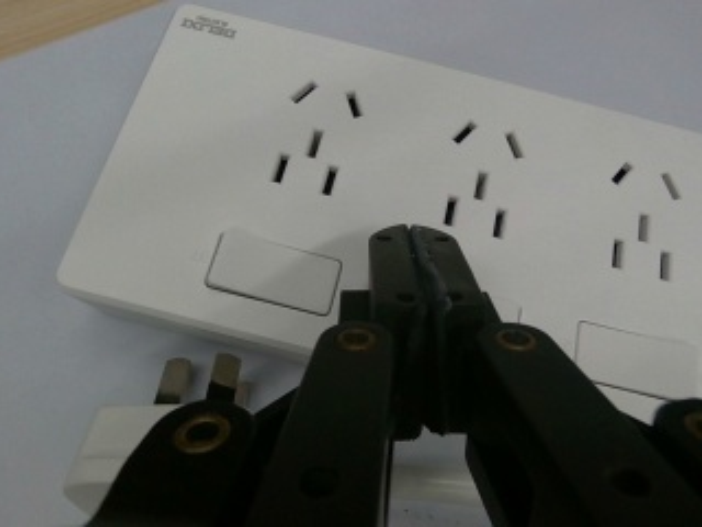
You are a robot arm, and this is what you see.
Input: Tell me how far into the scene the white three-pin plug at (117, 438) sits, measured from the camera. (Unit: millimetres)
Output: approximately 94 mm
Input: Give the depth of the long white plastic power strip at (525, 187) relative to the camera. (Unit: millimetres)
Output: approximately 122 mm
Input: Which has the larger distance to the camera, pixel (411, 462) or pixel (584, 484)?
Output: pixel (411, 462)
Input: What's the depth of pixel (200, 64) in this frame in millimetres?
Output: approximately 130 mm
